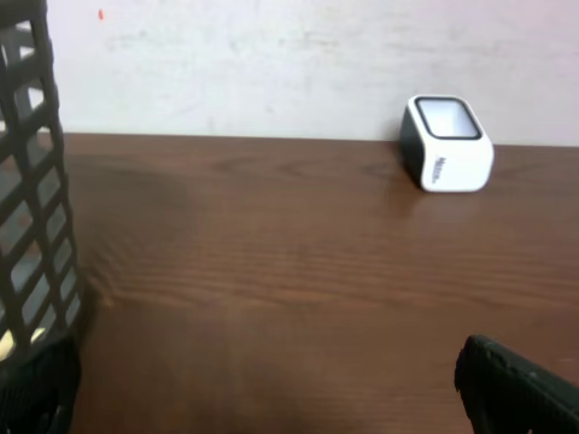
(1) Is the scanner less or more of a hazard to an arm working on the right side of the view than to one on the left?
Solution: more
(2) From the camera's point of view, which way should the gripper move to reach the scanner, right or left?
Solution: right
